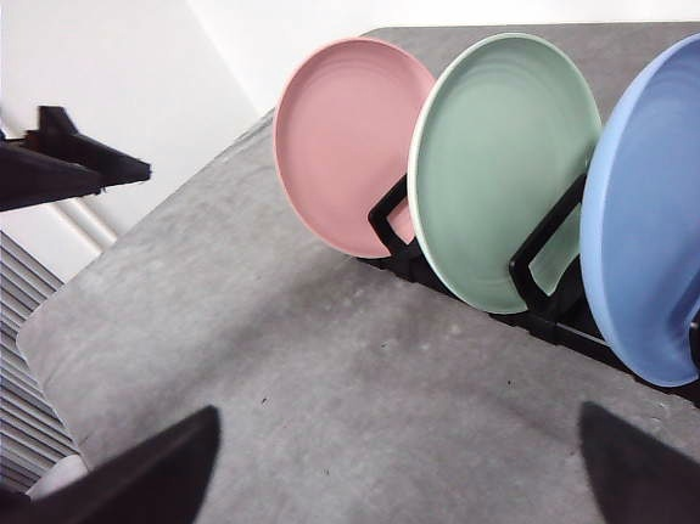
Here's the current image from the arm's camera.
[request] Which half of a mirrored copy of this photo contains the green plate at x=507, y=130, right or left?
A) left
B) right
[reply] A
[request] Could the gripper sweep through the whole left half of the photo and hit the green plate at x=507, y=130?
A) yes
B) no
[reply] B
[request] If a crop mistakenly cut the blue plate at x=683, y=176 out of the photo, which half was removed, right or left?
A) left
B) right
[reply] B
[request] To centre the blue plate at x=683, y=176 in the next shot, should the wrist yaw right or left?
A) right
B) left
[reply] A
